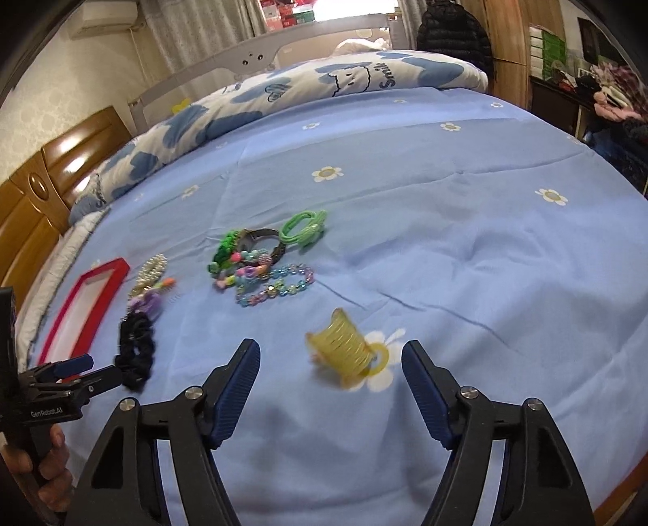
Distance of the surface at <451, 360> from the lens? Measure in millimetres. 136
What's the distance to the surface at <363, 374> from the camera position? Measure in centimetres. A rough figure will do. 15
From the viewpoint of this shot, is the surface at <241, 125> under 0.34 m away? No.
